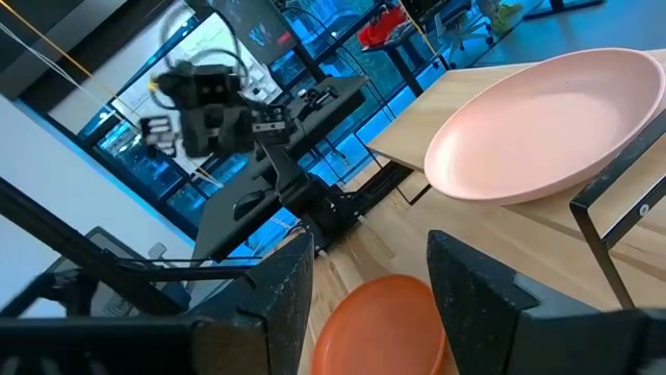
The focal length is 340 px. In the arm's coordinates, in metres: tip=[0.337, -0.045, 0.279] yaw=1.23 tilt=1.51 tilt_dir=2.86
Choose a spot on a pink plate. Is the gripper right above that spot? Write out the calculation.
Pink plate: pixel (541, 136)
Where the gripper would land: below the picture
Offset right in the picture ≈ 0.119 m
Offset up in the picture ≈ 0.199 m
Picture right, in the arm's axes = (cos(yaw), sin(yaw)) = (cos(1.23), sin(1.23)) = (0.334, 0.942)
Picture up, in the arm's axes = (-sin(yaw), cos(yaw)) = (-0.942, 0.334)
Move = offset right * picture right + offset up * picture up = 0.119 * (0.334, 0.942) + 0.199 * (-0.942, 0.334) = (-0.148, 0.179) m
New position = tip + move = (0.337, -0.045) + (-0.148, 0.179) = (0.189, 0.134) m
Length of the move = sqrt((-0.148)^2 + 0.179^2) = 0.232 m
Lined up (within 0.02 m)? 0.232 >= 0.02, so no
